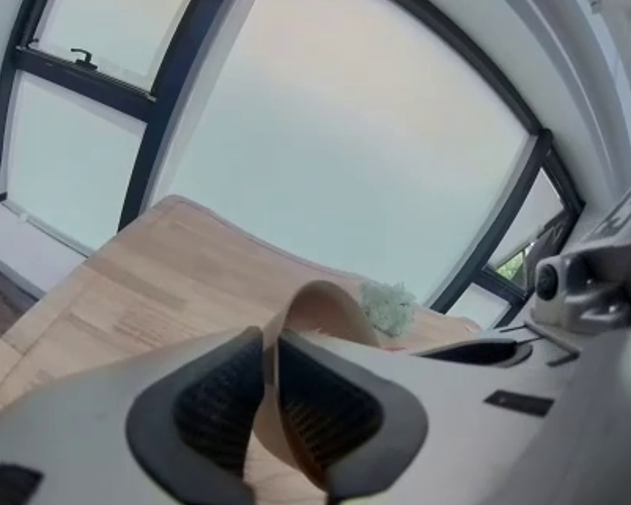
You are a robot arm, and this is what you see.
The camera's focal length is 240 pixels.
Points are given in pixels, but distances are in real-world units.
How far is it from point (244, 103) over to point (266, 224)?
Answer:
around 50cm
How far is it from point (120, 65) over to point (81, 348)?
Answer:
around 101cm
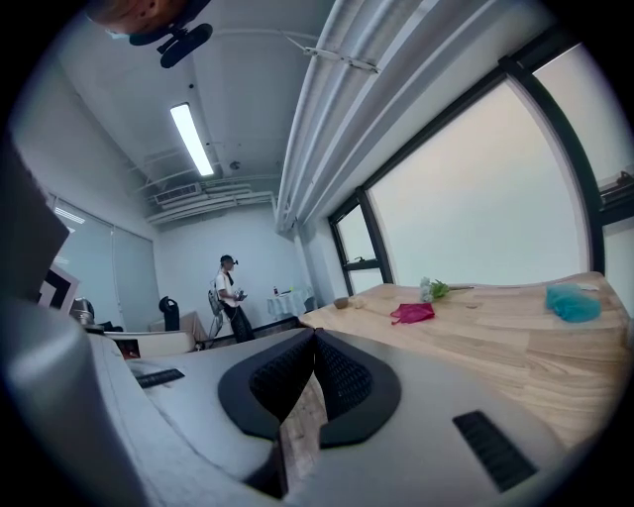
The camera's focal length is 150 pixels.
How far is it from point (393, 196) over to point (310, 141)?
Answer:
around 90cm
How far is it from point (252, 149) over to point (381, 160)?
Answer:
around 217cm
